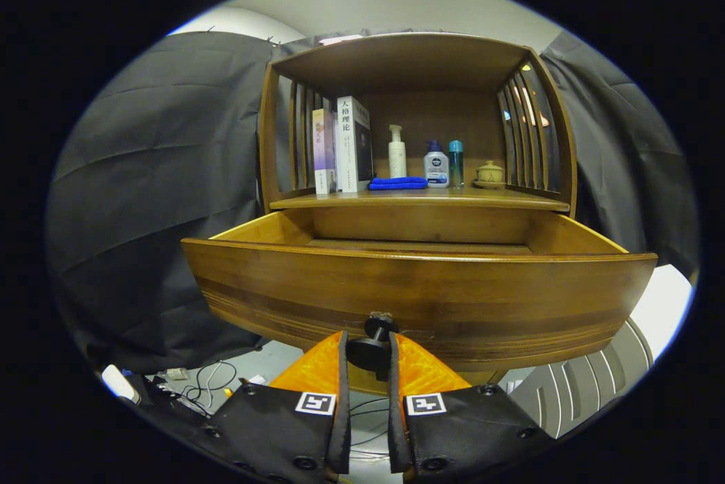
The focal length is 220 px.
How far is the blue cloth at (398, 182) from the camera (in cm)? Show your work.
True span ≈ 13.8 cm
Opposite edges: (369, 184), (426, 182)
Apparent span = √((426 − 369)² + (184 − 182)²) = 57 px
Distance = focal length × true span ÷ apparent span = 220 × 13.8 ÷ 57 = 53.3 cm
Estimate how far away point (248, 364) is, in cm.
89.7
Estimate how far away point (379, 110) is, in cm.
60.1
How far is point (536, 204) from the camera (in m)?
0.28
